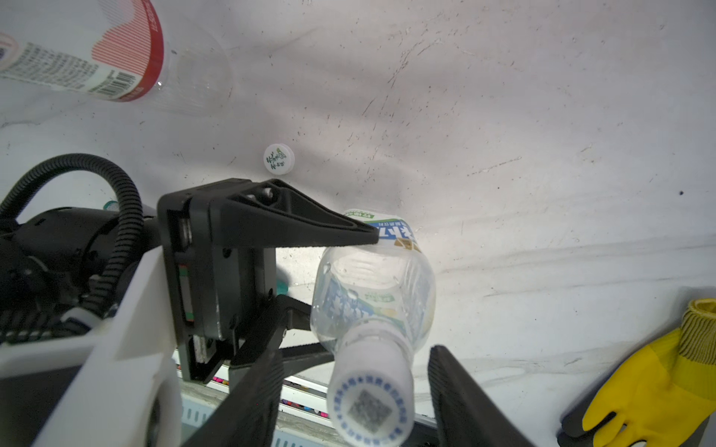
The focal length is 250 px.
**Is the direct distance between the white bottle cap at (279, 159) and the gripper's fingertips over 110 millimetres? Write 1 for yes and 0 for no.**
1

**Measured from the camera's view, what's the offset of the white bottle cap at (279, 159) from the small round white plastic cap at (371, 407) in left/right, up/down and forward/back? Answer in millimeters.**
left: 82, up: 114, forward: 177

